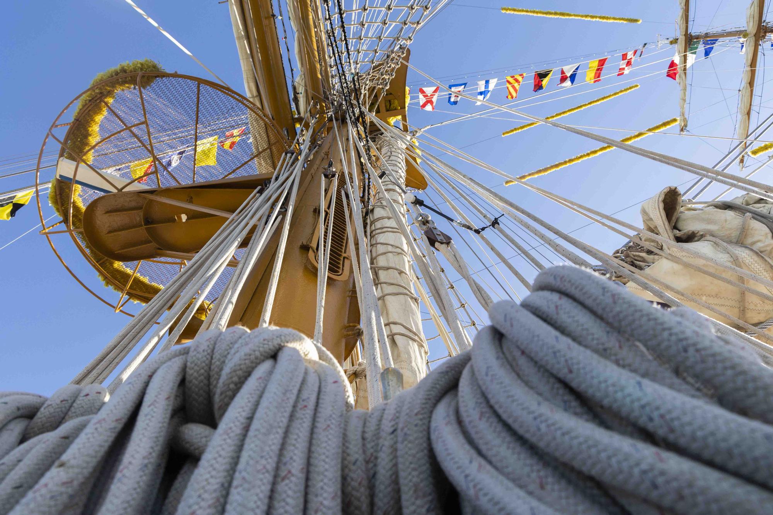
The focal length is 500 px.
Looking through the camera, the yellow tinsel garland seen at (x=79, y=147) is about 4.70 m away.
